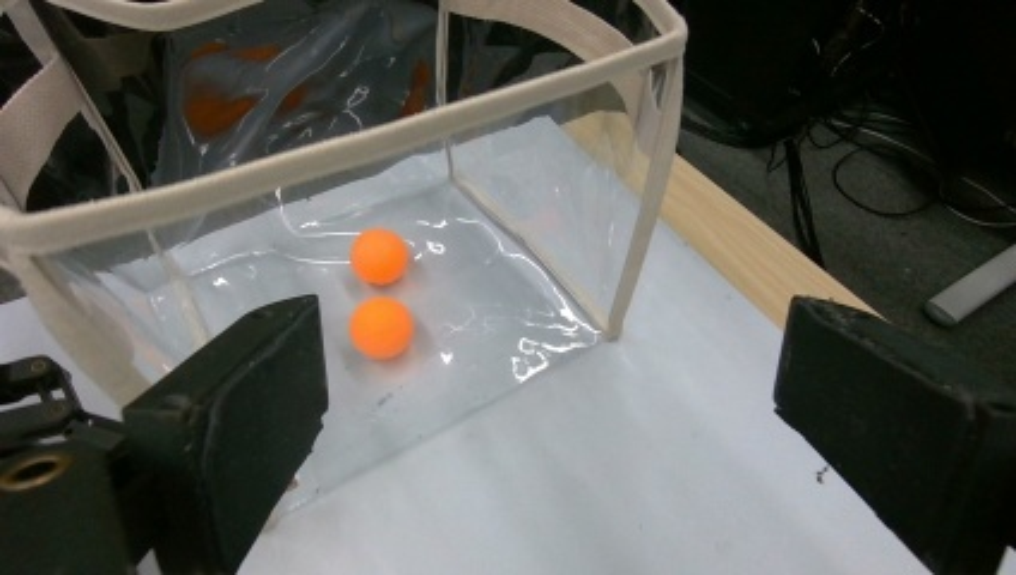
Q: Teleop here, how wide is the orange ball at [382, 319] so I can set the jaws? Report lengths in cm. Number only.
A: 4.1
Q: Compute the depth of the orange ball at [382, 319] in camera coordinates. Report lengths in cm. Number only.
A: 34.4
